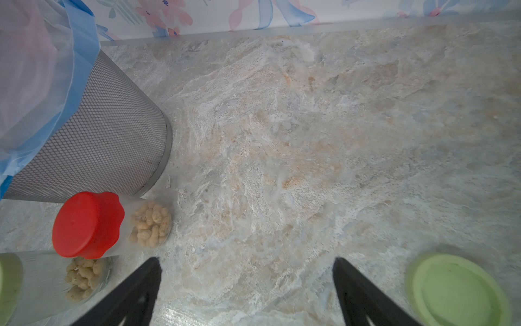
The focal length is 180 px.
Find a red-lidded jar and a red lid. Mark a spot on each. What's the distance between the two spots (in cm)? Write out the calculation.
Red-lidded jar: pixel (105, 224), depth ≈ 20.1 cm
Red lid: pixel (89, 218), depth ≈ 19.7 cm
Gap across the image ≈ 1.7 cm
Depth gap = 20.1 − 19.7 = 0.4 cm
Total distance = √(gap across the image² + depth gap²) = √(1.7² + 0.4²) = 1.7 cm
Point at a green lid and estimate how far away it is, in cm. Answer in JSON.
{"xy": [456, 295], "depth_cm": 19.9}
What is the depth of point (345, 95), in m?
0.301
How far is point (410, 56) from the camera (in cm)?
29.2
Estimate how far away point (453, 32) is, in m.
0.288
